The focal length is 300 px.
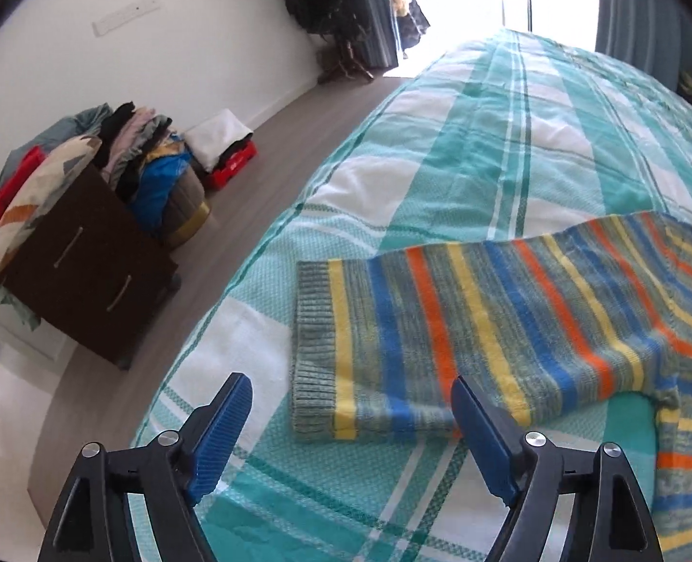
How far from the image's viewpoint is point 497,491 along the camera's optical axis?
59 millimetres

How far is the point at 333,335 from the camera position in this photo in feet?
0.51

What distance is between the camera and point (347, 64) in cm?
166.8

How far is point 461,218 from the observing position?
0.650 feet

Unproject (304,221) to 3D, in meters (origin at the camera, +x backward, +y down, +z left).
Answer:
(-0.216, -0.044, 0.031)

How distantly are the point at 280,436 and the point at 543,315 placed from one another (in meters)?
0.16

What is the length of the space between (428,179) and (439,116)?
12.9 cm

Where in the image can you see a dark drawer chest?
(87, 278)

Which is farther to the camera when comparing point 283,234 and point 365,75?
point 365,75

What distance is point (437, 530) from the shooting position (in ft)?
0.32

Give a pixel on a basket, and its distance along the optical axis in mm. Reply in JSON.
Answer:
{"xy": [184, 210], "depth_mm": 949}

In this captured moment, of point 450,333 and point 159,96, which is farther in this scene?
point 159,96

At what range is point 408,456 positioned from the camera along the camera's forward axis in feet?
0.40

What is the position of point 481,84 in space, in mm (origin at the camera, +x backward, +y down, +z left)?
(-344, -301, -203)

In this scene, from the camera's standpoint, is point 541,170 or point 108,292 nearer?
point 541,170

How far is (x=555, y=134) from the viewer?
0.24 meters

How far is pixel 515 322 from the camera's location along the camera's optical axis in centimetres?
14.5

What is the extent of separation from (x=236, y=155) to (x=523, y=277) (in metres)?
1.32

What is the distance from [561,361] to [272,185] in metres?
1.14
